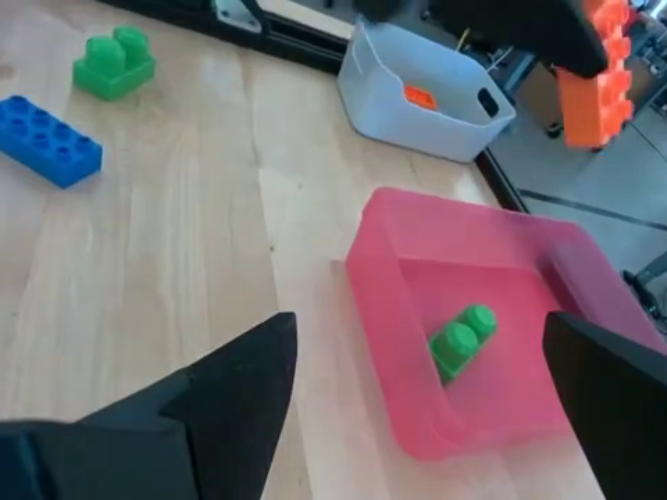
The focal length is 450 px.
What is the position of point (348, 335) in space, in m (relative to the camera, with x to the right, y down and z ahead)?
(0.011, 0.058, 0.306)

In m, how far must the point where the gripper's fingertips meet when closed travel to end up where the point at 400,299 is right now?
0.160

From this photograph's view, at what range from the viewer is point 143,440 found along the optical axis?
0.169 feet

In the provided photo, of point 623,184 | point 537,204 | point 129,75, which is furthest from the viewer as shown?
point 623,184

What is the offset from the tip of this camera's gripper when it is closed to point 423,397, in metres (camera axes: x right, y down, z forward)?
(0.028, 0.061, 0.132)

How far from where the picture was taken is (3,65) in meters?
0.345

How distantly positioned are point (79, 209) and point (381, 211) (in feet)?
0.638

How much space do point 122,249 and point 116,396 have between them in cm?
9.3

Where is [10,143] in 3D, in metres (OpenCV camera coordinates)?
(-0.193, -0.064, 0.289)

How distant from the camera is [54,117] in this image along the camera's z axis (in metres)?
0.333

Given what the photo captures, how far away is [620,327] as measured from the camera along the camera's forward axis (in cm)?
37.5

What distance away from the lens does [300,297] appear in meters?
0.312

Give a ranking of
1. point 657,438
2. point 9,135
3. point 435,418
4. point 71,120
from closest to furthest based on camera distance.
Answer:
1. point 657,438
2. point 435,418
3. point 9,135
4. point 71,120

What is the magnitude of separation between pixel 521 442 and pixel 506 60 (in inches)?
120.83

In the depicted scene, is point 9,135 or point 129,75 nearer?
point 9,135

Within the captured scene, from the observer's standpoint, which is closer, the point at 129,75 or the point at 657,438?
the point at 657,438

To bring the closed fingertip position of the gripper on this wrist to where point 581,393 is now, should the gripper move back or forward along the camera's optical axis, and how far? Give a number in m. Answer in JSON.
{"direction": "back", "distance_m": 0.022}

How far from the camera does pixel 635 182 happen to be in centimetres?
321.0

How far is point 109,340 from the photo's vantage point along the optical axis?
0.245 m

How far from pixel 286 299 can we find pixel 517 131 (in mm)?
2960

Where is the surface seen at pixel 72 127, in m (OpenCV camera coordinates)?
(-0.182, -0.086, 0.333)

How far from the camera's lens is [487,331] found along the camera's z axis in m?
0.310

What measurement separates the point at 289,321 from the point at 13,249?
0.739ft

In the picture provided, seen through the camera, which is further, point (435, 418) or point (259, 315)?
point (259, 315)

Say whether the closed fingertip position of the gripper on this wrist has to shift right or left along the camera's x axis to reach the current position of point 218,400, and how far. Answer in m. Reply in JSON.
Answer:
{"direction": "left", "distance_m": 0.038}

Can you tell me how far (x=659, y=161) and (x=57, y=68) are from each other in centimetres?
481.8

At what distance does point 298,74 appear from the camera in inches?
20.33
